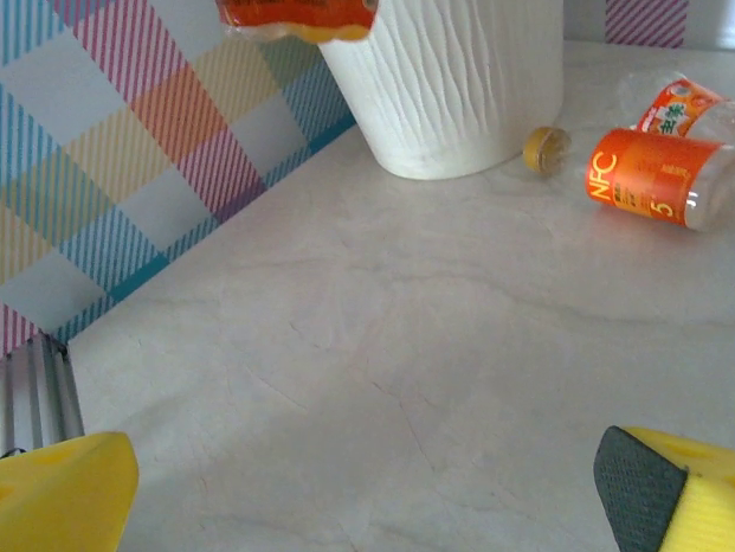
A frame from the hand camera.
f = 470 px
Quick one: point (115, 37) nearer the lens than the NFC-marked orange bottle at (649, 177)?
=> No.
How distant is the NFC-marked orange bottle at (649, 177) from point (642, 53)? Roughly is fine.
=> Roughly 28 cm.
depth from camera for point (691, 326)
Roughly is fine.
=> Looks like 30 cm.
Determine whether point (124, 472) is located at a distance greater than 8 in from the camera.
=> No.
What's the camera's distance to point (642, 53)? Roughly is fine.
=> Roughly 51 cm from the viewpoint.
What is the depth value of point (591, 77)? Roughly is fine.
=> 51 cm.
